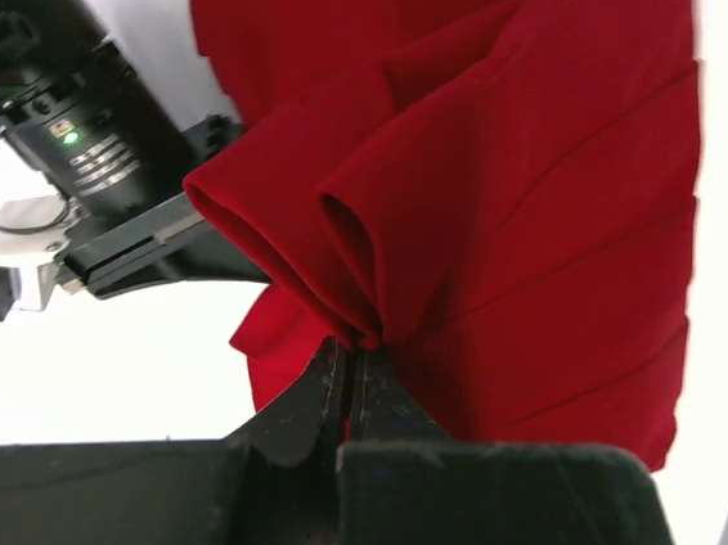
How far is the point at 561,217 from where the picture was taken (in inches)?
7.06

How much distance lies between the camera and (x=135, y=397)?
39.6 centimetres

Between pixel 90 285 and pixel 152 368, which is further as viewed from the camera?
pixel 152 368

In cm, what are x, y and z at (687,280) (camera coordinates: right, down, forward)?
(14.4, 0.4, 21.9)

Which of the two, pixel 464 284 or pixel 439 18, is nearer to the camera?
pixel 464 284

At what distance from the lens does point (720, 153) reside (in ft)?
0.72

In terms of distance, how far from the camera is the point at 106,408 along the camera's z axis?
1.352ft

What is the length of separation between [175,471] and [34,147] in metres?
0.22

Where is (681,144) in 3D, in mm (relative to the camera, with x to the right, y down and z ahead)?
(127, -51, 198)

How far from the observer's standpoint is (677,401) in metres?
0.25

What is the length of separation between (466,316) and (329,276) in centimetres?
5.2

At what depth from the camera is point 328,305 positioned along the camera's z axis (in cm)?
13.3

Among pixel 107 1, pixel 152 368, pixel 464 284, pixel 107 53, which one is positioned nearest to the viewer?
pixel 464 284

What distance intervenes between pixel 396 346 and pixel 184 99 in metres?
0.21

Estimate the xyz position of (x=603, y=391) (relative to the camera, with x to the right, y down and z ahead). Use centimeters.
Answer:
(10.0, 5.0, 20.5)

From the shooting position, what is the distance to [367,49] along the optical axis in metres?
0.23

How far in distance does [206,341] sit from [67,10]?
0.21m

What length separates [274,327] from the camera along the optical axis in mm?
289

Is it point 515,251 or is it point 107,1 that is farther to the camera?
point 107,1

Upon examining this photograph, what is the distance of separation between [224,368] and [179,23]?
0.22 m

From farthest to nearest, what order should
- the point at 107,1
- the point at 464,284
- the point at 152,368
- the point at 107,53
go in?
1. the point at 152,368
2. the point at 107,1
3. the point at 107,53
4. the point at 464,284

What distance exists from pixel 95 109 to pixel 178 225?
5.7 centimetres

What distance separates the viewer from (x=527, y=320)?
17.9 cm
